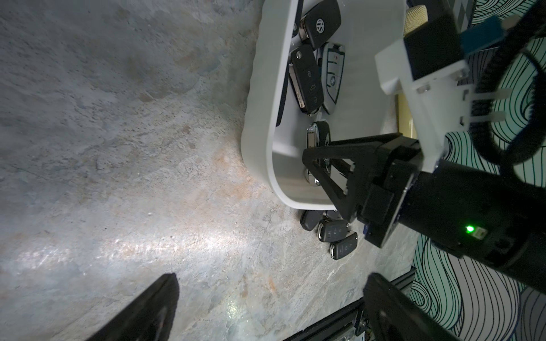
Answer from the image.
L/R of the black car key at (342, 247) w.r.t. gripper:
Right.
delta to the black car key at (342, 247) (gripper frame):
Right 121 mm, then down 160 mm, then forward 169 mm.
